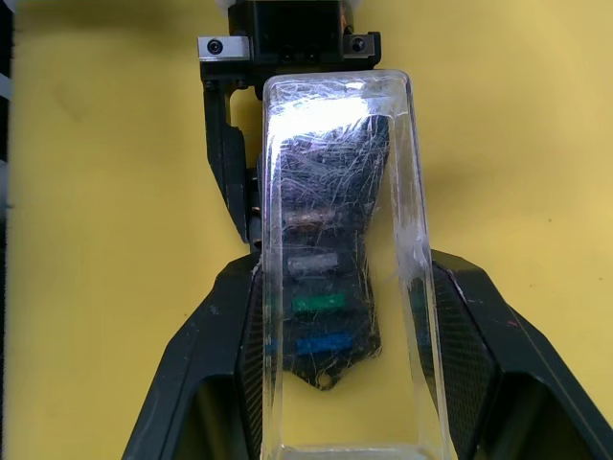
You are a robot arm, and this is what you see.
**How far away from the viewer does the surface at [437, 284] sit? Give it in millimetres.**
Close to 81 millimetres.

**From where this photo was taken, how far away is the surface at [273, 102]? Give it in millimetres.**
I'd estimate 97 millimetres.

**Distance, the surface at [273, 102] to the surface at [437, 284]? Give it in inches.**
That's roughly 2.3 inches.

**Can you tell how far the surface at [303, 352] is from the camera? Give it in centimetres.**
Estimated at 9.0 centimetres.

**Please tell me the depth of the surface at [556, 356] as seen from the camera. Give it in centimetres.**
That's 6.1 centimetres.

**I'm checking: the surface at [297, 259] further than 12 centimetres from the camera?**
no

